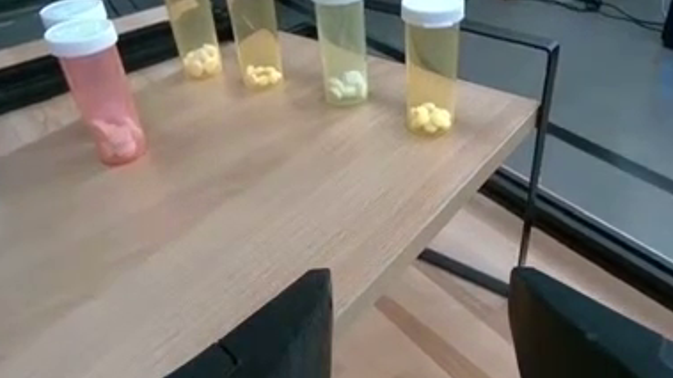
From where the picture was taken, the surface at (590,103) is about 222.7 centimetres away.
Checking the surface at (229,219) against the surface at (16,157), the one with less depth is the surface at (229,219).
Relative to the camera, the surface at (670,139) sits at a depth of 200.8 centimetres.
